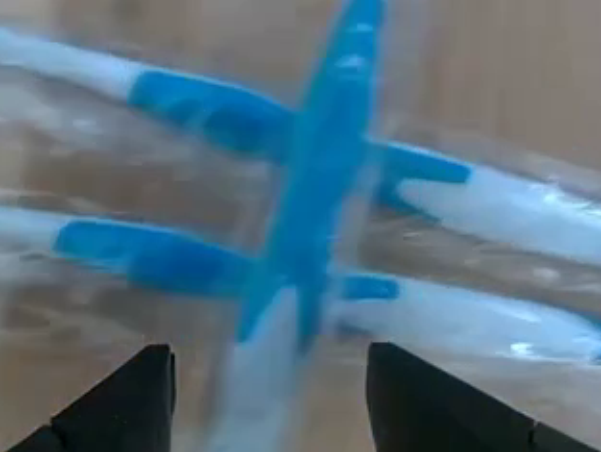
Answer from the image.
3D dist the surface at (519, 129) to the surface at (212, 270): 6.4 cm.
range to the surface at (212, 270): 11.0 cm.
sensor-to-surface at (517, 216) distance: 12.6 cm.
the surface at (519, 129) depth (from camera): 12.6 cm.
